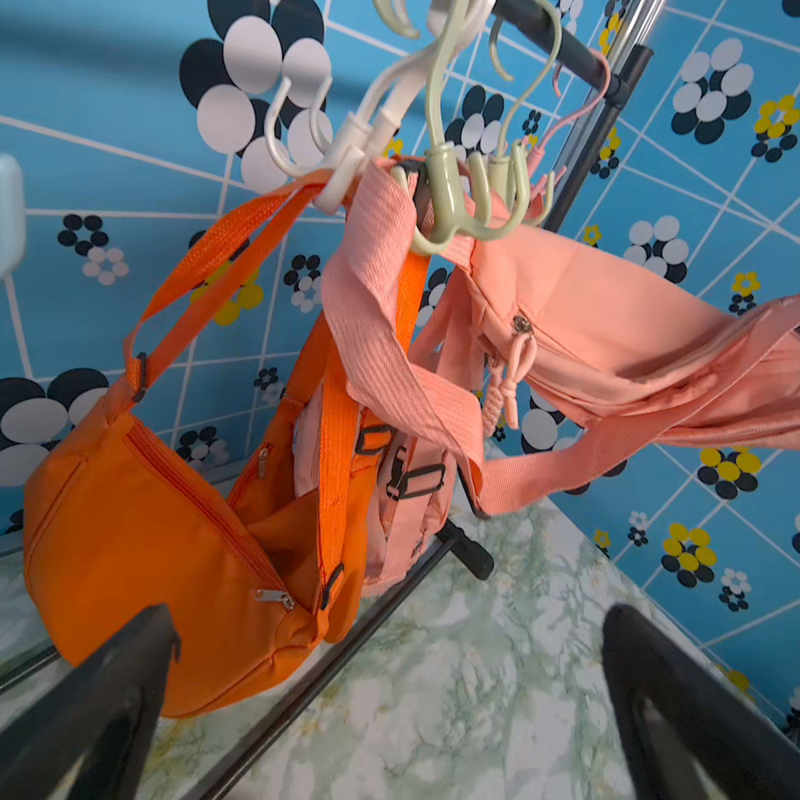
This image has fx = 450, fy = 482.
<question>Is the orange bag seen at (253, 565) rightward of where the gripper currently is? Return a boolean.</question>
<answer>False</answer>
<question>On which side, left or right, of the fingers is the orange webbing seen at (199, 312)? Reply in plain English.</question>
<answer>With respect to the fingers, the orange webbing seen at (199, 312) is located on the left.</answer>
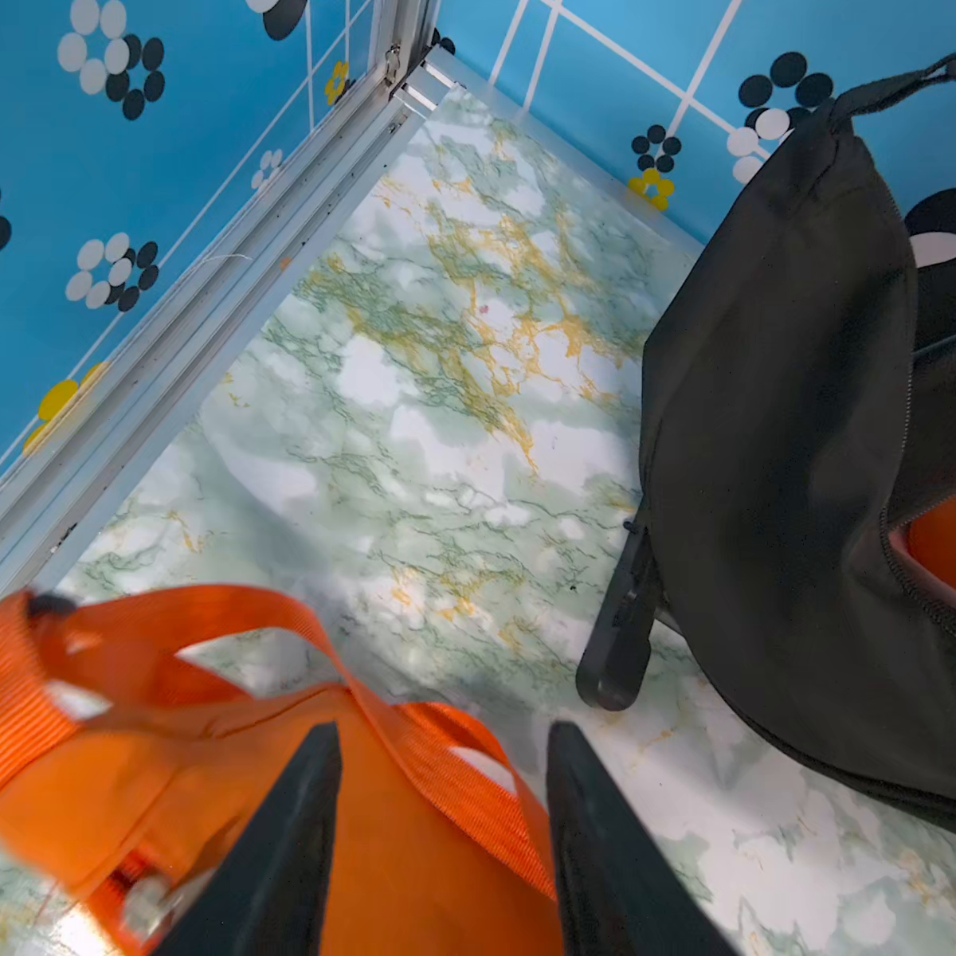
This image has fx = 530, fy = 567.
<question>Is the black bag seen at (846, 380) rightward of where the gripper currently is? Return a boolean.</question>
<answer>True</answer>
